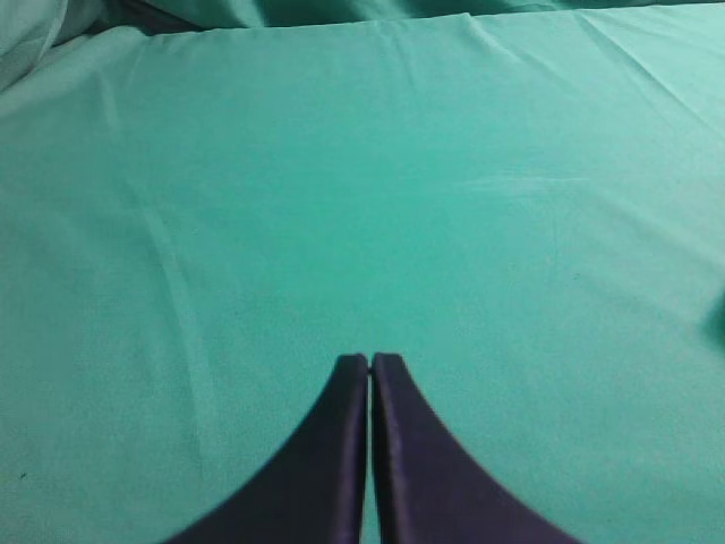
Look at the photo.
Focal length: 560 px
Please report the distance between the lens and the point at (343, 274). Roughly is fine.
Its depth is about 33 cm.
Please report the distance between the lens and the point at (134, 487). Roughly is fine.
Its depth is about 24 cm.
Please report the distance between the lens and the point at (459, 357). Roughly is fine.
Its depth is about 28 cm.
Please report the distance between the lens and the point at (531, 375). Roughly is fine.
Its depth is about 27 cm.
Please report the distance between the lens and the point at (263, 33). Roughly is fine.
Its depth is about 57 cm.
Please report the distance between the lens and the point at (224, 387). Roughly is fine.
Its depth is about 28 cm.
